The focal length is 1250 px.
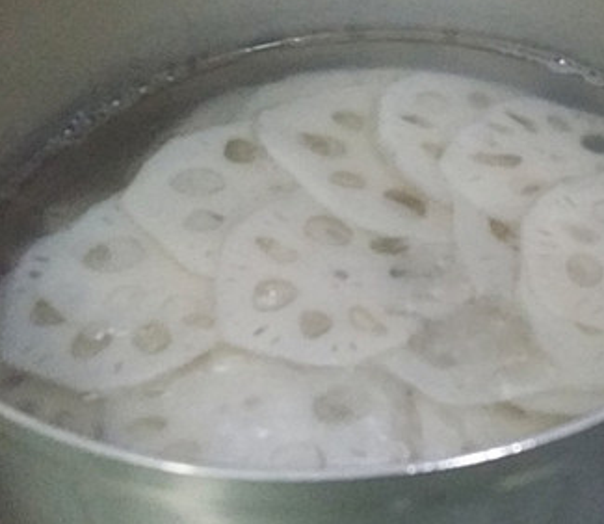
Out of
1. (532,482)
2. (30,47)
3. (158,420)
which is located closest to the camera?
(532,482)

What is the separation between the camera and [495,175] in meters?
0.59

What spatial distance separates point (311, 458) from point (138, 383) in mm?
86

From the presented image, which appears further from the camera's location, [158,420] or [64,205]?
[64,205]

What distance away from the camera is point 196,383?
19.9 inches

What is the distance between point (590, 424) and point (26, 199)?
0.38 m

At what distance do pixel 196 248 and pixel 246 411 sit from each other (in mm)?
100

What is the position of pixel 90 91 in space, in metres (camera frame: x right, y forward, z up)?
(-0.11, 0.66, 0.09)

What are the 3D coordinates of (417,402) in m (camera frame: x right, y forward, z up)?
(0.05, 0.49, -0.06)

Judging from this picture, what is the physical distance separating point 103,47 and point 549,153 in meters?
0.23

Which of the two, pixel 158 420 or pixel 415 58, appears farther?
pixel 415 58

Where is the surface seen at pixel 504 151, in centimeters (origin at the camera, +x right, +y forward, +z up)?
(10, 60, 5)

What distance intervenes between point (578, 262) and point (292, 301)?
126 mm

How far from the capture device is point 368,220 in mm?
576

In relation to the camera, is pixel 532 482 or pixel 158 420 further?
pixel 158 420

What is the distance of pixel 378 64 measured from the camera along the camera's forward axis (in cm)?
69

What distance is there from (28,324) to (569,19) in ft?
1.02

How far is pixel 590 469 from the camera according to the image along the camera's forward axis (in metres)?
0.35

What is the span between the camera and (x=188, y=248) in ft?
1.84

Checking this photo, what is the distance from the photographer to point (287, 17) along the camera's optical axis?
26.4 inches

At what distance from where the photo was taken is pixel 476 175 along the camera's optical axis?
0.59 m

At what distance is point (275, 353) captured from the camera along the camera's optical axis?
0.50 m

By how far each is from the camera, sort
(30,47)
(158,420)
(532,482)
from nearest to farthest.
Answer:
(532,482), (158,420), (30,47)
